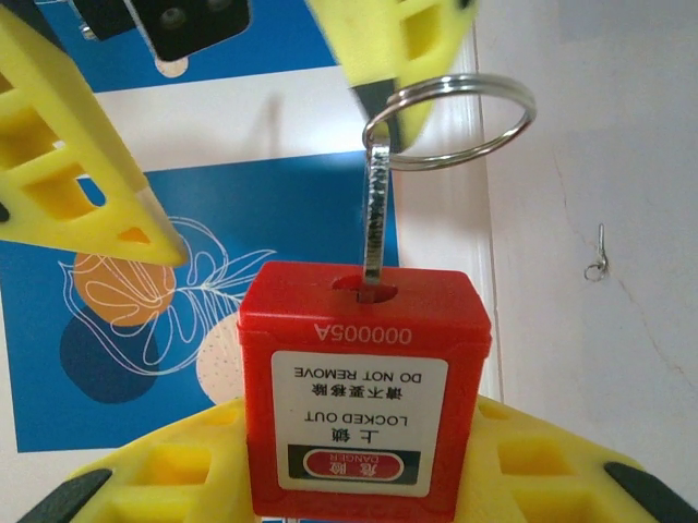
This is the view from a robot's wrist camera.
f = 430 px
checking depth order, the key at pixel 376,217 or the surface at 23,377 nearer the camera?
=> The key at pixel 376,217 is nearer.
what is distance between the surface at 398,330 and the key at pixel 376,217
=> Estimated: 1.9 cm.
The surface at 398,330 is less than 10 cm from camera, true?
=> Yep
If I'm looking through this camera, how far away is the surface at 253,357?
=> It's roughly 6.6 cm from the lens.
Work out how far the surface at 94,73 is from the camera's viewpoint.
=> Looks like 64.7 cm.
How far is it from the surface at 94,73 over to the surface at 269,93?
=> The distance is about 27.6 cm.
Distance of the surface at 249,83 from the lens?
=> Somewhere near 62.9 cm.
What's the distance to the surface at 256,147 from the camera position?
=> The surface at 256,147 sits about 63.0 cm away.
